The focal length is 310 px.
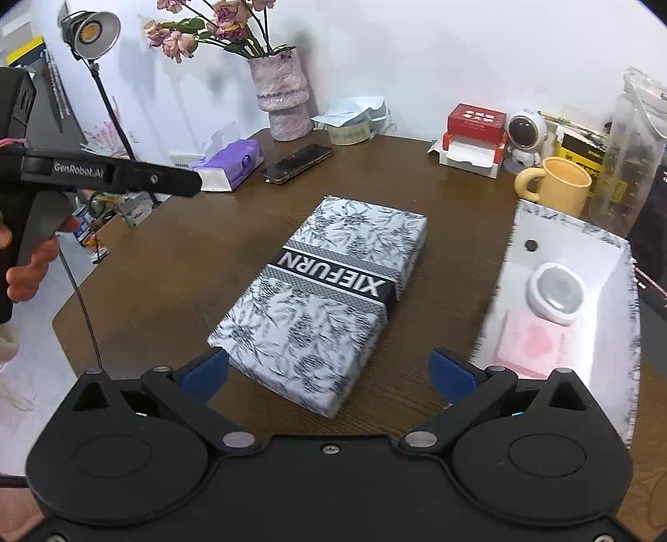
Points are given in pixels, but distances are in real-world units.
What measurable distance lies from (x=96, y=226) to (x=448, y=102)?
6.892ft

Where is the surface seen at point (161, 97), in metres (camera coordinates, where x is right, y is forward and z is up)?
(-0.702, 1.009, 0.730)

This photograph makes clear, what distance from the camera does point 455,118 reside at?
474 millimetres

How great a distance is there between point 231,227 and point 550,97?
64.0 cm

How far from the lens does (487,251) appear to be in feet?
1.250

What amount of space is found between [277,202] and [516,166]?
0.457 m

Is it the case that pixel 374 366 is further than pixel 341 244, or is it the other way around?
pixel 341 244

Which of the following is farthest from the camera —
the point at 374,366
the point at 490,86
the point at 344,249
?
the point at 490,86

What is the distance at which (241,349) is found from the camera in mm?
303

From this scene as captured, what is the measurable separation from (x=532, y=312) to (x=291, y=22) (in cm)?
76.3

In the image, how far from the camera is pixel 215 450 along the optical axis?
2.06 inches

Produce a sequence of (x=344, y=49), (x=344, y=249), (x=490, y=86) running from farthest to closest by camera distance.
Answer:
(x=344, y=49), (x=490, y=86), (x=344, y=249)

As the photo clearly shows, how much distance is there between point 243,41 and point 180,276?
20.36 inches

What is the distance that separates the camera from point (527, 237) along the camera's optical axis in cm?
31.6

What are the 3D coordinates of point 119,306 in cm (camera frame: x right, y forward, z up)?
(-35.2, 43.3, -5.6)

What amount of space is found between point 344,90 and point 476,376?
72.5cm

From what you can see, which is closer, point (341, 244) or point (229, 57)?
point (341, 244)

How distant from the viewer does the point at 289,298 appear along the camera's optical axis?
0.337 meters

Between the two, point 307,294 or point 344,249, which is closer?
point 307,294

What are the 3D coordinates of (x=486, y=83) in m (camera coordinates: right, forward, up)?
(0.303, 0.462, 0.366)

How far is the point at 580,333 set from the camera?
268 millimetres

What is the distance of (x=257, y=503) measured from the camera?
1.54 inches

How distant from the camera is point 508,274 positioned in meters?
0.341
